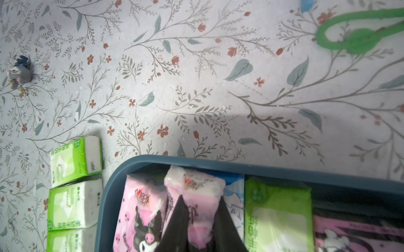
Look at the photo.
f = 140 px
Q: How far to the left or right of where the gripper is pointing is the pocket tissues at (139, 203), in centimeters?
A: 5.1 cm to the left.
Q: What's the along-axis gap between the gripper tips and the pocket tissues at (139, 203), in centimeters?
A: 1.5 cm.
